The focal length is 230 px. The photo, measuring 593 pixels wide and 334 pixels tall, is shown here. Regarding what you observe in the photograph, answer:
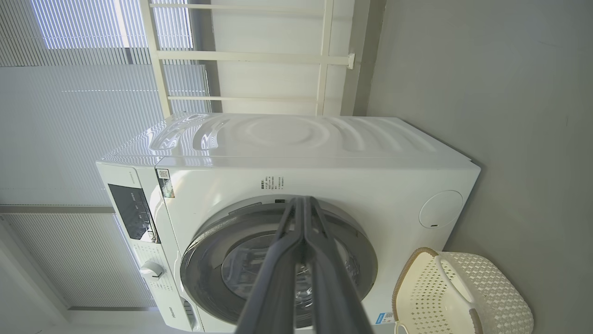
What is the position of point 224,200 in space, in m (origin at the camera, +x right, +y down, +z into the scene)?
(-0.141, 0.071, 0.441)

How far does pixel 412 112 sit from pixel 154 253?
78.1 centimetres

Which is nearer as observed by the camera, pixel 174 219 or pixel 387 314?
pixel 174 219

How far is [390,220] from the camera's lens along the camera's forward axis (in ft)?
1.595

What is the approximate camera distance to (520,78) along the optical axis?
0.379 meters

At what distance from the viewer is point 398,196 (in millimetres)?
455

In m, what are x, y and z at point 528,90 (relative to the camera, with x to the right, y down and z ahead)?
(0.390, -0.124, 0.366)

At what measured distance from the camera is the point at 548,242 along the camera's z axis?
0.338m

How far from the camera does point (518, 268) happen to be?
0.386 metres

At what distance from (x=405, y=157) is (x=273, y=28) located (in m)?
0.709

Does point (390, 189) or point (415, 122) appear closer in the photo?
point (390, 189)

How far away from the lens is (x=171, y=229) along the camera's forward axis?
470 millimetres

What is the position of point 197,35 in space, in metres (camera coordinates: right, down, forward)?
(-0.381, -0.490, 0.850)

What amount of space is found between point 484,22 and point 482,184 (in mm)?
330

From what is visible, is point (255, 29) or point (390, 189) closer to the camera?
point (390, 189)

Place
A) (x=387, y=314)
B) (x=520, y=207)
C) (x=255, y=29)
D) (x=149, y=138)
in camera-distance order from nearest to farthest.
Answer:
(x=520, y=207)
(x=149, y=138)
(x=387, y=314)
(x=255, y=29)

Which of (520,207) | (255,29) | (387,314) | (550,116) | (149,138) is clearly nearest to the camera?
(550,116)

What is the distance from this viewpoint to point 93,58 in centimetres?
92.8

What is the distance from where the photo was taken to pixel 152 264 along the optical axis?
1.709 ft

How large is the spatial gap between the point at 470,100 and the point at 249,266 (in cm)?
62.8

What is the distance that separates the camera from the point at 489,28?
432 millimetres

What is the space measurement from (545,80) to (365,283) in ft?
1.670

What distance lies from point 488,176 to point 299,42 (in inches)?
29.89
